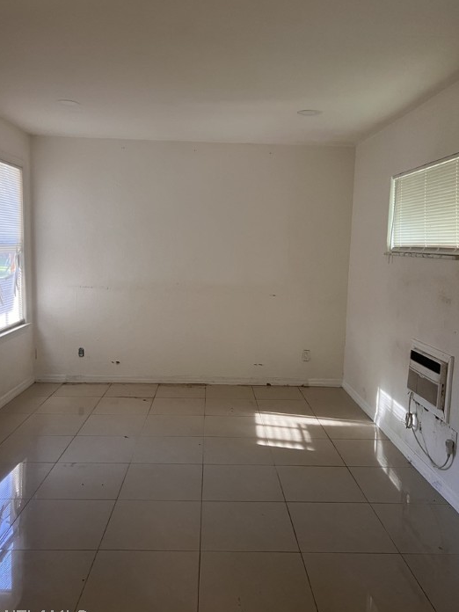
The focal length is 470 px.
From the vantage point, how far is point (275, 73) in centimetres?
272

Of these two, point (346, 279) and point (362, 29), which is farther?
point (346, 279)

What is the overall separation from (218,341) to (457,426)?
2.65m

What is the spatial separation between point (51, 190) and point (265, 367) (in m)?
2.83

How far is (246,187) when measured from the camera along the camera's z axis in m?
4.71

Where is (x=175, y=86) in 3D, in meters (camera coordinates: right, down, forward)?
(-0.35, -1.41, 2.98)

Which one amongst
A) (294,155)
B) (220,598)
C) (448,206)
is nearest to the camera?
(220,598)

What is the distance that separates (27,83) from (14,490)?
2.55m

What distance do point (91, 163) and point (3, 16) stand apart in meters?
2.55

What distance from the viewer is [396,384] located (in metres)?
3.61

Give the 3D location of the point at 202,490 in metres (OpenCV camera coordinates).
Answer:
(-0.16, 1.13, 2.87)

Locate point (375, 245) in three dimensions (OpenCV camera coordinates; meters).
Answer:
(1.28, -0.53, 4.06)

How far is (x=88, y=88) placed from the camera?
307 cm

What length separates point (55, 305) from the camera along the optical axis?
480cm

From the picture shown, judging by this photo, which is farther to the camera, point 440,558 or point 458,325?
point 458,325

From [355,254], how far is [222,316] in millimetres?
1486

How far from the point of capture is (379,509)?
270cm

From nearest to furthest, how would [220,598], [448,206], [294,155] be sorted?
[220,598]
[448,206]
[294,155]

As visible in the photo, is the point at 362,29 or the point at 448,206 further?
the point at 448,206

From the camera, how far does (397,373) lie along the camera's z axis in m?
3.58

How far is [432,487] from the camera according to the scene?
2953mm

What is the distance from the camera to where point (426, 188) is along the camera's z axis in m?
3.19

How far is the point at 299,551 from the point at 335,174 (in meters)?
3.57
